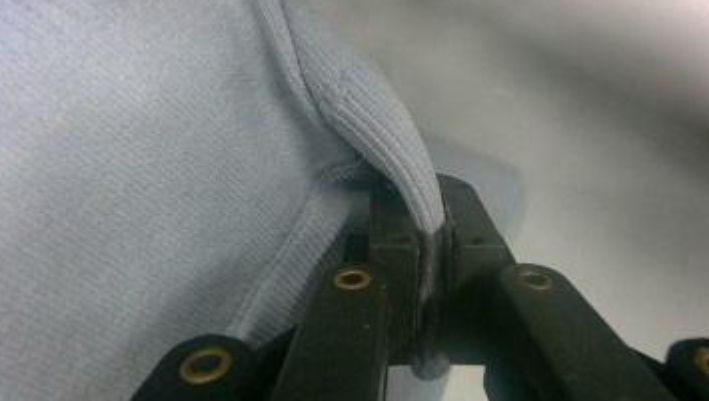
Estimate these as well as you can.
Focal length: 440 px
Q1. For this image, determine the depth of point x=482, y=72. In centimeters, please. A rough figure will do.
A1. 17 cm

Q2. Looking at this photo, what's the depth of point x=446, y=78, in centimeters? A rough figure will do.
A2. 17 cm

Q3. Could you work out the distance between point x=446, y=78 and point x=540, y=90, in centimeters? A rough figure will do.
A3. 4 cm

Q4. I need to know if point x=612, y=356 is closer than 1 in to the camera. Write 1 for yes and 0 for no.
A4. 0

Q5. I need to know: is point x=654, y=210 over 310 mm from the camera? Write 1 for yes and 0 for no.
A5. 0

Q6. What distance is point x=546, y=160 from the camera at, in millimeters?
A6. 157 mm

